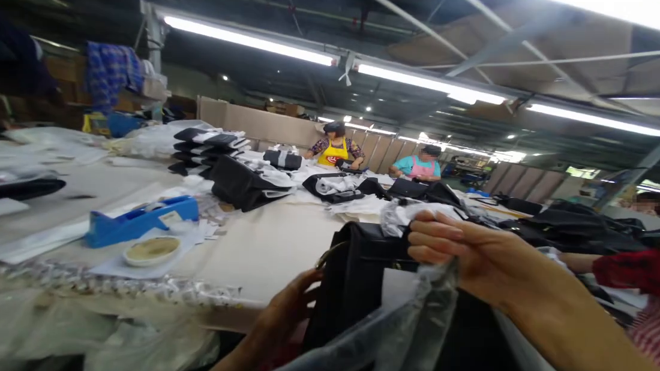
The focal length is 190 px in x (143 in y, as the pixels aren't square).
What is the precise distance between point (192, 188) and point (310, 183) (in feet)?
1.703

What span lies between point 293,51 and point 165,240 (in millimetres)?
1517

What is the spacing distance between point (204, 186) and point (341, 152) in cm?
124.8

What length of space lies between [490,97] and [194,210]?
2.032m

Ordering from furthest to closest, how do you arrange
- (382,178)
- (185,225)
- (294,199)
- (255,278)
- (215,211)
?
(382,178) > (294,199) > (215,211) > (185,225) > (255,278)

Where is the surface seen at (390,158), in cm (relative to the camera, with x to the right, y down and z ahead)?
(113.0, -67.1, 341.7)

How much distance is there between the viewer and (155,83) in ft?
4.216

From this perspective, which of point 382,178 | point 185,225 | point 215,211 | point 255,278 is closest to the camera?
point 255,278

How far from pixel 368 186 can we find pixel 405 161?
1.359 metres

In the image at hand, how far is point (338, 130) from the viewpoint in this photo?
1.854m

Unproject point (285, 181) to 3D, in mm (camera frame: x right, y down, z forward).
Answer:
(-191, -25, 826)

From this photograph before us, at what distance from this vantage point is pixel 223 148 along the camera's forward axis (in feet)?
3.451

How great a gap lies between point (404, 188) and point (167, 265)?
4.496ft

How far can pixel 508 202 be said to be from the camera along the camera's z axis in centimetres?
200.5

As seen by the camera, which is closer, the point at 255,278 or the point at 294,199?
the point at 255,278

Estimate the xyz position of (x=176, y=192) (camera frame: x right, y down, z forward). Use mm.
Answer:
(-610, 37, 773)

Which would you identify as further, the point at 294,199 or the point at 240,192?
the point at 294,199

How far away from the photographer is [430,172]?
219.8 centimetres

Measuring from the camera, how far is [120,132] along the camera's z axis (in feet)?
5.682

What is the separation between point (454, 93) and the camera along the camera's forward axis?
134.7cm

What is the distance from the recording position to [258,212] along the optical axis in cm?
75.8

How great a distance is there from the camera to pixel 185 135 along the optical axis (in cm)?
91.2
